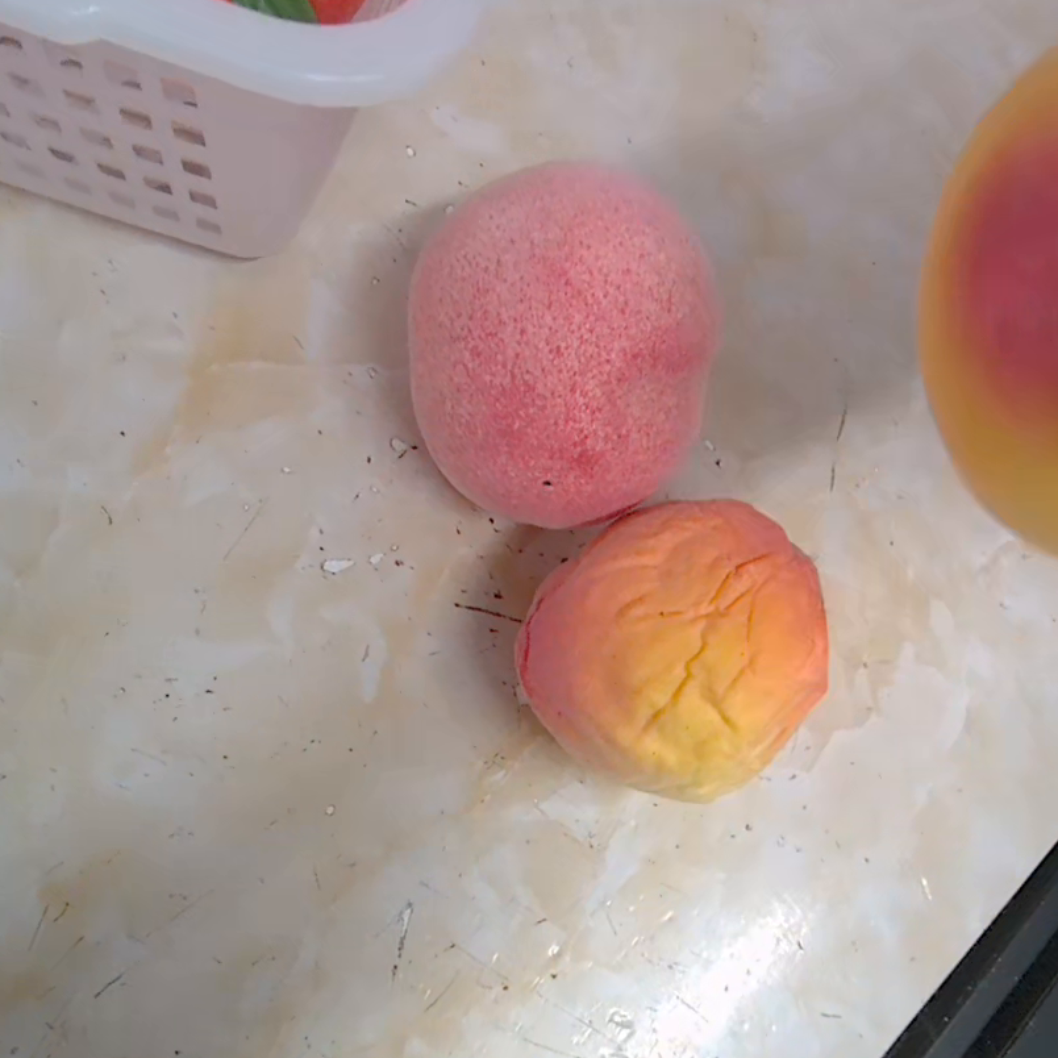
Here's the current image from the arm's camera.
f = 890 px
### If the photo is cropped starting at the lower edge, would the wrinkled orange-red peach at pixel (671,642) be removed before the speckled pink peach at pixel (566,302)?
yes

### In a Cartesian frame with y pointing up over the image, would subtracting the y of the wrinkled orange-red peach at pixel (671,642) from the y of the speckled pink peach at pixel (566,302) give a negative or positive number?
positive

